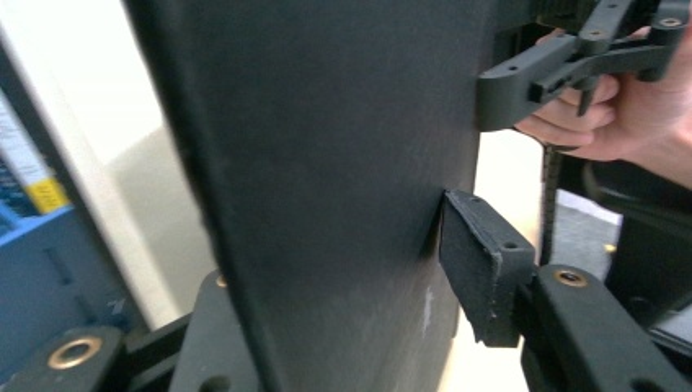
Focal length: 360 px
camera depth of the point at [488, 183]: 385 mm
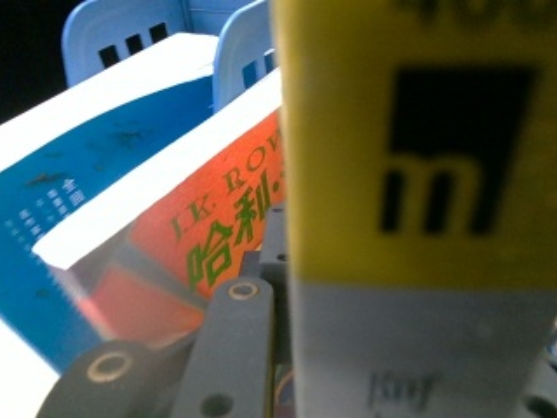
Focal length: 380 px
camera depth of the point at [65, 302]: 159 mm
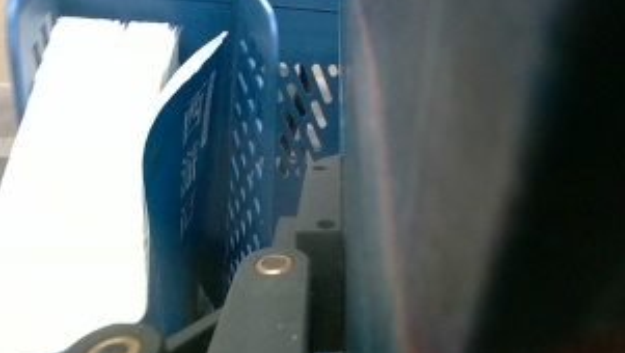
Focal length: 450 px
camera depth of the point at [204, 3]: 234 mm
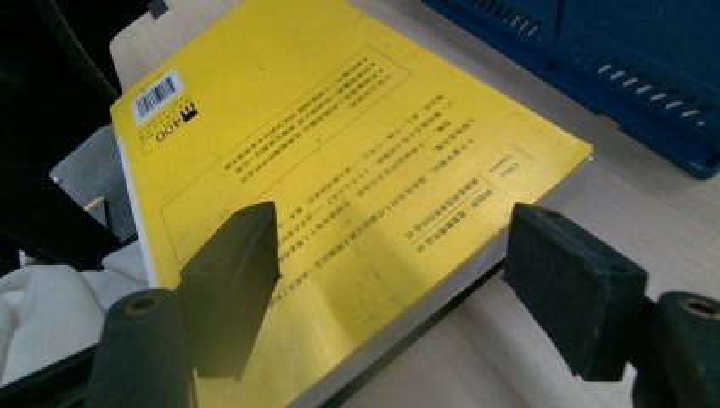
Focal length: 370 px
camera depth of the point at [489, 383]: 135 mm
